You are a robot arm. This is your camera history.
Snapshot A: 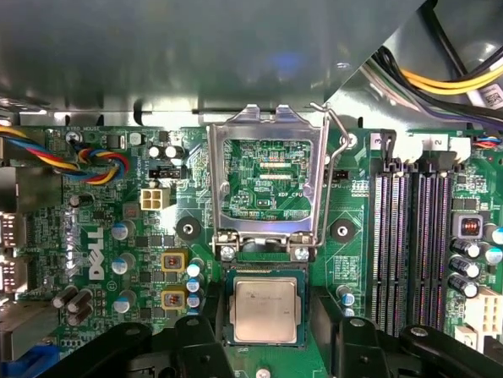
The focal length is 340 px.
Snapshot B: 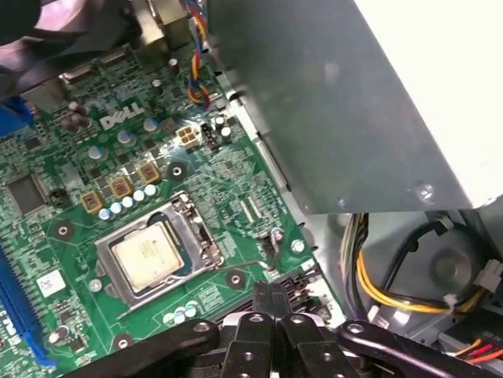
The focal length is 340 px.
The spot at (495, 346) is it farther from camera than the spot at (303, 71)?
yes
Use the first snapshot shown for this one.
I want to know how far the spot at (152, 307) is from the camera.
6.6 inches
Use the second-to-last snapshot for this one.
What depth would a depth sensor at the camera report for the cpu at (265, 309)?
6.3 inches
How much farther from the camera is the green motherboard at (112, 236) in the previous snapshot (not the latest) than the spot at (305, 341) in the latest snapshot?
2.4 inches
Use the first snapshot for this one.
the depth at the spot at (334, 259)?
6.4 inches
